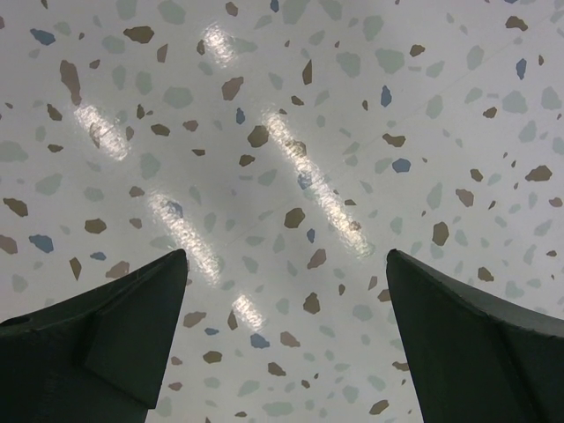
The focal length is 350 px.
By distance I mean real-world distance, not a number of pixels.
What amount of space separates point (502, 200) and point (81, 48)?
1.171ft

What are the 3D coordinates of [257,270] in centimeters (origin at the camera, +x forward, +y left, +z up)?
(28.9, 2.6, -4.5)

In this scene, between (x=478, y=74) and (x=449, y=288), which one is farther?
(x=478, y=74)

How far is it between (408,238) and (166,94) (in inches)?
8.92

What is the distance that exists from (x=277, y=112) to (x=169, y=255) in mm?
168

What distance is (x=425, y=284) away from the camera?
0.108 m

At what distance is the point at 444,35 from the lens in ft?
0.887

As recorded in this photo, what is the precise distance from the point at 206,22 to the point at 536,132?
0.284 meters

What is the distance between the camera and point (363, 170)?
0.930 feet

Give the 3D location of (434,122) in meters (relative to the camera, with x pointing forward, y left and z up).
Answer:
(0.282, -0.119, 0.078)

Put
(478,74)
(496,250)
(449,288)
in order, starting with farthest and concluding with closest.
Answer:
(496,250), (478,74), (449,288)

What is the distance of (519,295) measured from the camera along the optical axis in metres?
0.323

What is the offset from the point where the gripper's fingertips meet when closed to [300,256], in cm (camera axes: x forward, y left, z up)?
(14.2, -1.1, -1.6)

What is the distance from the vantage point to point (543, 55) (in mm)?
282

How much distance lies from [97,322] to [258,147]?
0.208 m

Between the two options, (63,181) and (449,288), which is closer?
(449,288)

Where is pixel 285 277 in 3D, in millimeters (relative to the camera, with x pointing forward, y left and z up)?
(293, 3, -51)

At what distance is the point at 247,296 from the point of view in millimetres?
292

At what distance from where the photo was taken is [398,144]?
0.283 metres

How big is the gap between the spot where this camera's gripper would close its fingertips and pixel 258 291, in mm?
152

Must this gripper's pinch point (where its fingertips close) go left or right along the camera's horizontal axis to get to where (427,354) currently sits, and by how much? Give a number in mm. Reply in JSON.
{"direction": "right", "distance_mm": 44}

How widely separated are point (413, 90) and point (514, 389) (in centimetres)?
25.6

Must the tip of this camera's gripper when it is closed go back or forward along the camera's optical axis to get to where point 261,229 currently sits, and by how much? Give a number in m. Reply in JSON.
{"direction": "forward", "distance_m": 0.134}

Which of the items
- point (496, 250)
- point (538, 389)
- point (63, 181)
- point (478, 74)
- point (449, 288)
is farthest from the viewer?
point (496, 250)

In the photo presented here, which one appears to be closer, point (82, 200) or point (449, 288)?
point (449, 288)

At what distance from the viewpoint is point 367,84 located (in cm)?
27.1

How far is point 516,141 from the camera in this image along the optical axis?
0.963 ft
